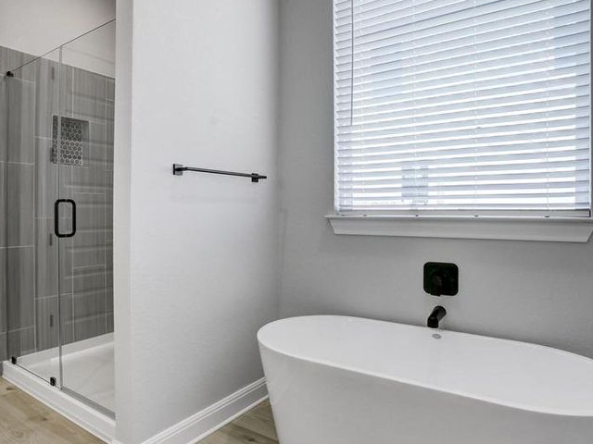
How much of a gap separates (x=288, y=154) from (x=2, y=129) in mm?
1856

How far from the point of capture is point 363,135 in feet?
7.41

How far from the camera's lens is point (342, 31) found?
2.30 metres

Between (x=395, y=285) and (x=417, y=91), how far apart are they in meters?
1.00

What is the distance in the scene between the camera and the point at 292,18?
2476 mm

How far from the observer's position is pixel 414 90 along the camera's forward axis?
212cm

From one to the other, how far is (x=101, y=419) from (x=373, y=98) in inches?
83.6

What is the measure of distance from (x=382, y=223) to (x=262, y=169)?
2.48ft

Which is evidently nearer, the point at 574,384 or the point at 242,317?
the point at 574,384

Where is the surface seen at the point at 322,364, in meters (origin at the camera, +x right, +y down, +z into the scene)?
(0.09, 0.52, 1.48)

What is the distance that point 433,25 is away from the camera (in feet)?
6.80

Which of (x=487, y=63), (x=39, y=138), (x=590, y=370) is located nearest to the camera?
(x=590, y=370)

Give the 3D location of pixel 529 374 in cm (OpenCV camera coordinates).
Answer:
(95, 62, 174)

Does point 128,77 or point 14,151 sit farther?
point 14,151

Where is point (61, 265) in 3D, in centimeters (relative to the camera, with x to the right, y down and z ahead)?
(-133, 25, 221)

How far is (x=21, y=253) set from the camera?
8.08 ft

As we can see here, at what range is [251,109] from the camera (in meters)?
2.31

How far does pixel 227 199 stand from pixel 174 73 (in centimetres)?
67

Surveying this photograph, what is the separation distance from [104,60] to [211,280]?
132 centimetres

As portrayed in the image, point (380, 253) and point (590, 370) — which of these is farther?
point (380, 253)

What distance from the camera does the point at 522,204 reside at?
74.4 inches

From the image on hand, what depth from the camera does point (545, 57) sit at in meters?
1.83

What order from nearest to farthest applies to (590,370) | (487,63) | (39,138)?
(590,370) < (487,63) < (39,138)
